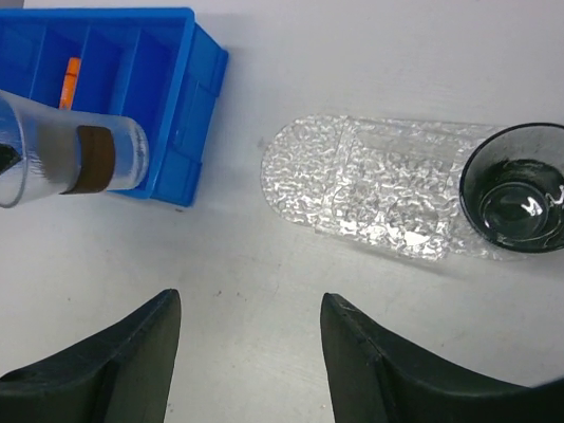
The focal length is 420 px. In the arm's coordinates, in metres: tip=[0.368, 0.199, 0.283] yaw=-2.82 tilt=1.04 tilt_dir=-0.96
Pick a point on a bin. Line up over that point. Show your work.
Bin: at (133, 59)
Where the gripper would land: (375, 295)
Gap right in the picture ≈ -0.252 m
Gap up in the picture ≈ 0.265 m
Picture right, in the arm's axes = (cos(yaw), sin(yaw)) = (cos(-2.82), sin(-2.82)) = (-0.949, -0.316)
Picture up, in the arm's axes = (-sin(yaw), cos(yaw)) = (0.316, -0.949)
Move = gap right × picture right + gap up × picture up = -0.252 × (-0.949, -0.316) + 0.265 × (0.316, -0.949) = (0.323, -0.172) m
New position = tip + move = (0.368, 0.199) + (0.323, -0.172) = (0.691, 0.027) m
Length of the move = √(0.323² + (-0.172)²) = 0.366 m
Lined up before moving (within 0.02 m)? 0.366 ≥ 0.02, so no
